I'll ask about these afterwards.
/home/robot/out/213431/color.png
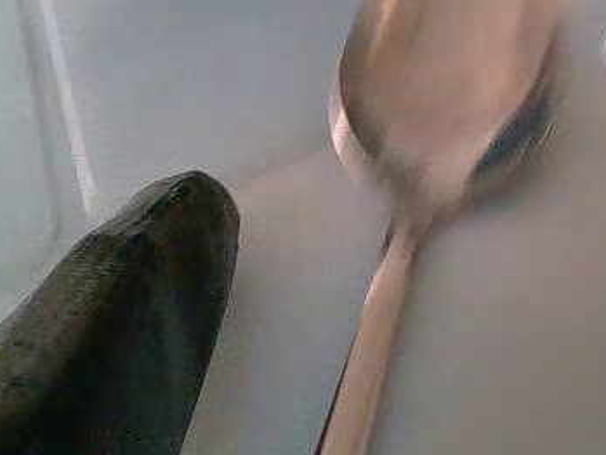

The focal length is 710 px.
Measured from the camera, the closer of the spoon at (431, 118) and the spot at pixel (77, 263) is the spot at pixel (77, 263).
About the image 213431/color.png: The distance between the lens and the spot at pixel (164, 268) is 79 millimeters.
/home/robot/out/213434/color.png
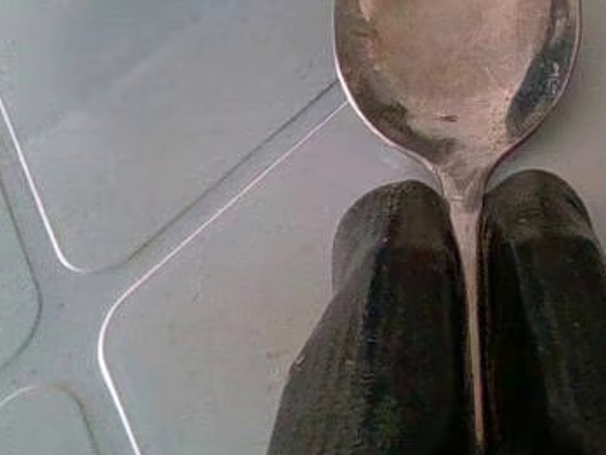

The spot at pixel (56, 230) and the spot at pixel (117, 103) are 26 millimeters apart.
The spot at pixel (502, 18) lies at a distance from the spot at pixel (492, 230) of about 46 millimeters.
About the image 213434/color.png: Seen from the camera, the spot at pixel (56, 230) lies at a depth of 130 millimeters.
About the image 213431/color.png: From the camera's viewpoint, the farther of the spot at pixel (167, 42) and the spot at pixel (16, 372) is the spot at pixel (167, 42).
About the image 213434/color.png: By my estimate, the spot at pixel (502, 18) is 111 millimeters from the camera.
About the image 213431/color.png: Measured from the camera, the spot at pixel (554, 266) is 106 millimeters away.
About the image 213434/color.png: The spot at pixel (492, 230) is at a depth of 83 millimeters.
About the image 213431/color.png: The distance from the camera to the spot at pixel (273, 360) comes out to 101 millimeters.
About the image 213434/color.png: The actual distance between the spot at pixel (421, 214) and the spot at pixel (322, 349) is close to 25 millimeters.
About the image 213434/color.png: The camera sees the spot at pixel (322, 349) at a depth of 69 millimeters.
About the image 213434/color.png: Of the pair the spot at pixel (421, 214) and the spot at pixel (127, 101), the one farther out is the spot at pixel (127, 101).
